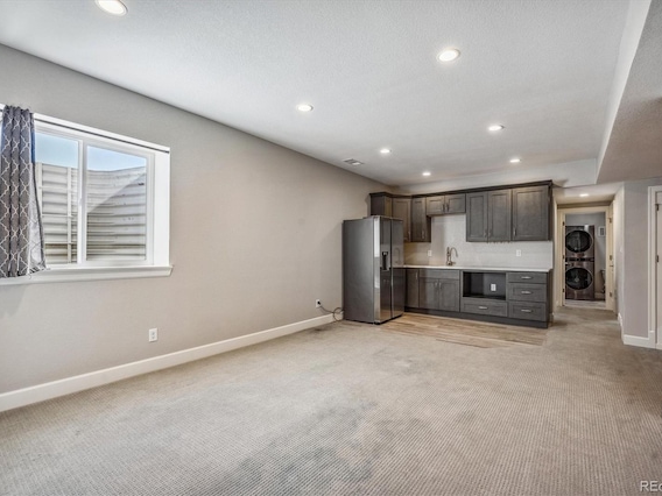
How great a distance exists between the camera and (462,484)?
1687 mm

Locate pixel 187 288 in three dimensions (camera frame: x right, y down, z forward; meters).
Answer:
(-1.48, 0.41, 3.62)

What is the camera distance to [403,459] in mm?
1898

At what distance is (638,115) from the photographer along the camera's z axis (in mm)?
2528

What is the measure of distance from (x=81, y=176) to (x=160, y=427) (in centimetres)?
221

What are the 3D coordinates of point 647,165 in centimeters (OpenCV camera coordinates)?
(346, -90, 367)

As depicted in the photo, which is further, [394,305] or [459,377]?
[394,305]

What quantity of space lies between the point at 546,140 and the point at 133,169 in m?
4.71

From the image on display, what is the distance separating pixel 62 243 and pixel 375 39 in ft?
9.73

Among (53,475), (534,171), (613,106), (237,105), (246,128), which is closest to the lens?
(53,475)

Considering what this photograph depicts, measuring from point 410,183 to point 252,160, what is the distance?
3.69m

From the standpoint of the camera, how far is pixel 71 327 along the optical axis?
2846 mm

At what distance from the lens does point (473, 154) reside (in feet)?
16.0

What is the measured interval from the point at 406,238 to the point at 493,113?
3519mm

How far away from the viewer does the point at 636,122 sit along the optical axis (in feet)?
8.69

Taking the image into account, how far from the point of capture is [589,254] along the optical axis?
27.6 ft

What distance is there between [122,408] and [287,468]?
58.6 inches

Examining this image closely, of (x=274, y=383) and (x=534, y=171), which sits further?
(x=534, y=171)

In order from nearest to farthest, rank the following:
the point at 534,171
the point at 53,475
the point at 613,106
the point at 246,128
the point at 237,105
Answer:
the point at 53,475
the point at 613,106
the point at 237,105
the point at 246,128
the point at 534,171

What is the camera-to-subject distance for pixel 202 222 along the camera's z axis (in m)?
3.76

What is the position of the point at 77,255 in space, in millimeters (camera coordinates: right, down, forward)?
(-2162, 65, 3038)

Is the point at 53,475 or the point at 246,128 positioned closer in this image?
the point at 53,475

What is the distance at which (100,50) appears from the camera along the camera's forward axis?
2.54 metres
